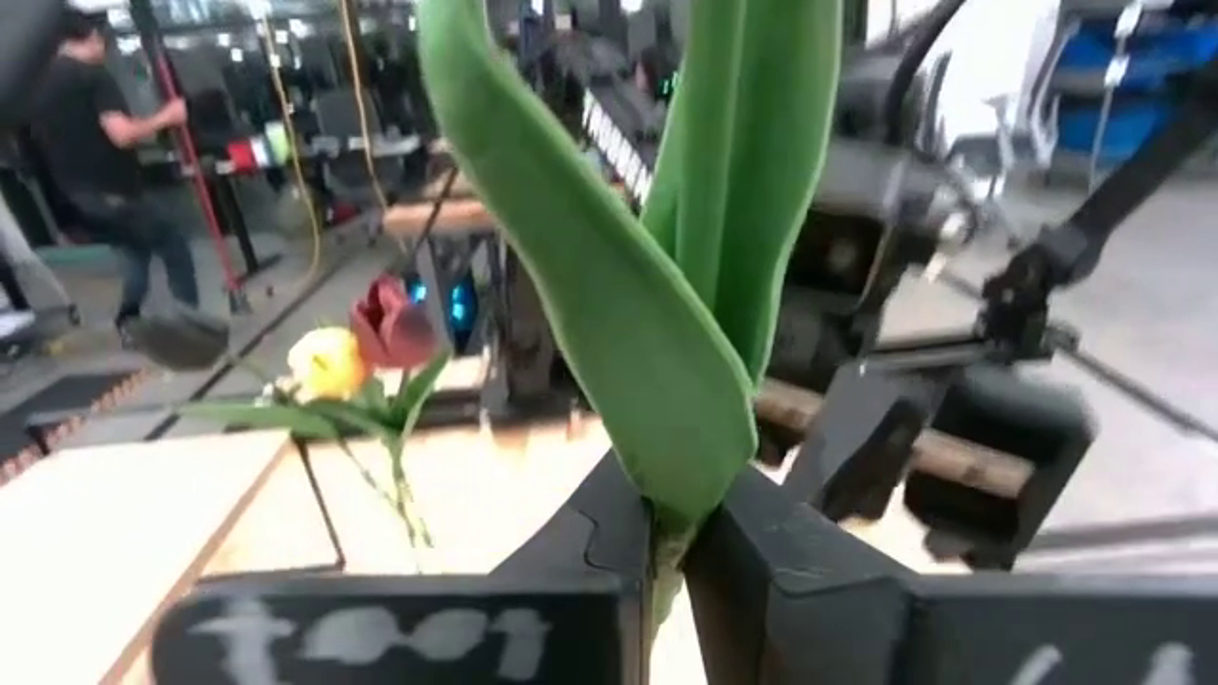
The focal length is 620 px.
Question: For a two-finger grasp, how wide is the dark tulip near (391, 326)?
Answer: 3.3 centimeters

